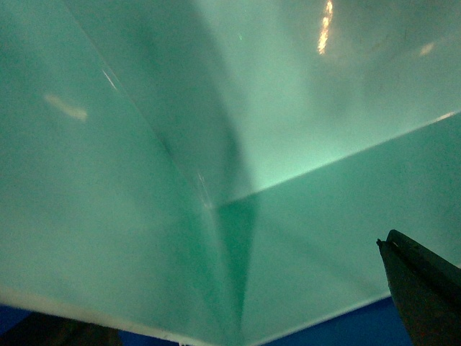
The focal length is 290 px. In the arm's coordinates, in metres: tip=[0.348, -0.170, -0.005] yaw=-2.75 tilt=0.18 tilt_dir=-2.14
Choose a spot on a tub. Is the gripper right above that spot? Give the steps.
Tub: at (215, 143)
Where the gripper would land: (226, 147)
Offset right in the image ≈ -0.007 m
Offset up in the image ≈ 0.004 m
Image right, in the arm's axes = (cos(yaw), sin(yaw)) = (cos(-2.75), sin(-2.75)) = (-0.924, -0.382)
Image up, in the arm's axes = (-sin(yaw), cos(yaw)) = (0.382, -0.924)
Move = offset right * image right + offset up * image up = -0.007 * (-0.924, -0.382) + 0.004 * (0.382, -0.924) = (0.008, -0.001) m
New position = tip + move = (0.348, -0.170) + (0.008, -0.001) = (0.356, -0.171) m
Distance to move = sqrt(0.008^2 + (-0.001)^2) = 0.008 m
Lined up (within 0.02 m)? 0.008 < 0.02, so yes
